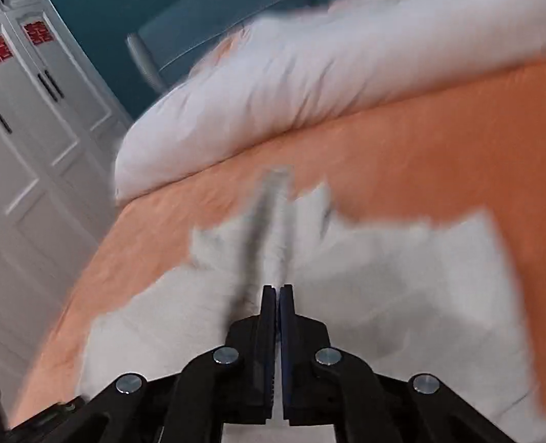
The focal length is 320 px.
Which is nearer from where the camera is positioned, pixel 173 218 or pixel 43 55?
pixel 173 218

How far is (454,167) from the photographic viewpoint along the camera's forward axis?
357 millimetres

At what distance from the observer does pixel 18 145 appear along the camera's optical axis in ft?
3.828

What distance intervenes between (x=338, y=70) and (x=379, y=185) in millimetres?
350

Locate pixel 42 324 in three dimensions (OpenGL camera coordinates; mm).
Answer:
(-1040, -468, -1087)

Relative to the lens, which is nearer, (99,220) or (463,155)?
(463,155)

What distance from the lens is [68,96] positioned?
1.517 m

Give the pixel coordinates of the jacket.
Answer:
(381, 287)

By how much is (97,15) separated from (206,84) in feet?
4.915

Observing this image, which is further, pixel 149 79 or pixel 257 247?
pixel 149 79

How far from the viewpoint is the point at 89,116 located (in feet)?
5.446

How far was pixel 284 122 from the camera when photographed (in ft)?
2.385

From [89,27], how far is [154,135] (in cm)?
146.7

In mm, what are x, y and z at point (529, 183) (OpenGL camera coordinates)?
(291, 41, -269)

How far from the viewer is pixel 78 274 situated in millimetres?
1365

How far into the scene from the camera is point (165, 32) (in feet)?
4.778

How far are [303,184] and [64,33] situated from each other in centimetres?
214.7

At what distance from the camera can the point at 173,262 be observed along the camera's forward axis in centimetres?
54.3
